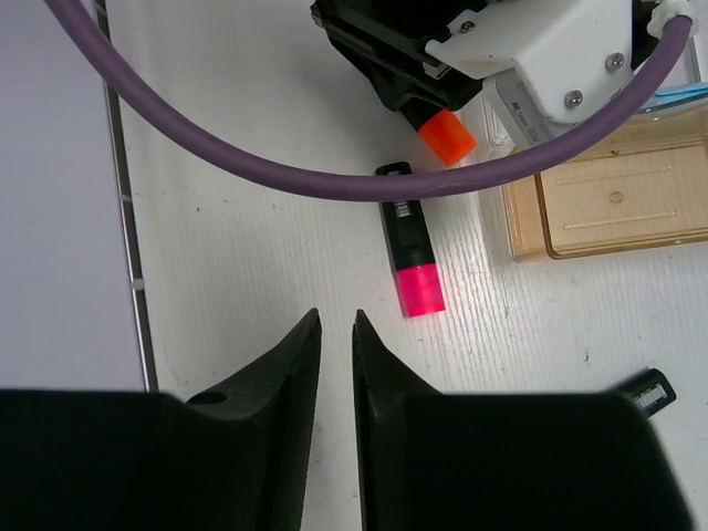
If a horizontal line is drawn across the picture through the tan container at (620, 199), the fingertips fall below it.
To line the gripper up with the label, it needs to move 19.8 cm to the right.
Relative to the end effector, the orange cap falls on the right.
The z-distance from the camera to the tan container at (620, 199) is 29.8 cm.
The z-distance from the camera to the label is 27.6 cm.
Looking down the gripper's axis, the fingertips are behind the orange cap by 16.0 cm.
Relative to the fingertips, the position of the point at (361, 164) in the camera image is higher.
